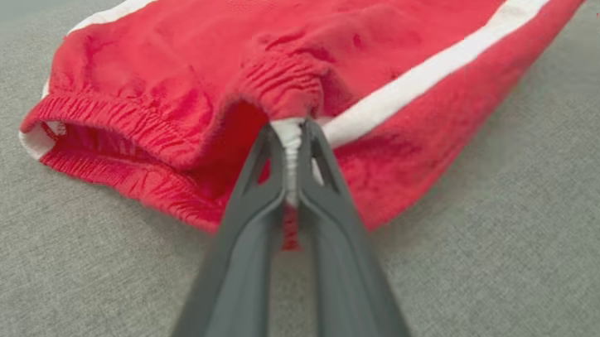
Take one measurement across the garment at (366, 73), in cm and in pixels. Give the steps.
Physical size: about 27.1 cm
Opposite edges: (25, 146), (556, 34)
Apparent size = sqrt((556 - 25)^2 + (146 - 34)^2) = 543 px
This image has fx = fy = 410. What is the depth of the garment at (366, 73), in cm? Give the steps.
Depth = focal length * physical size / apparent size = 410 * 27.1 / 543 = 20.5 cm
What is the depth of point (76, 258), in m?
0.178
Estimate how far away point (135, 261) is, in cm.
17.7
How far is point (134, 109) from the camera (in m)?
0.195
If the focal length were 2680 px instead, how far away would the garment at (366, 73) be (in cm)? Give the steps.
Depth = focal length * physical size / apparent size = 2680 * 27.1 / 543 = 133.8 cm
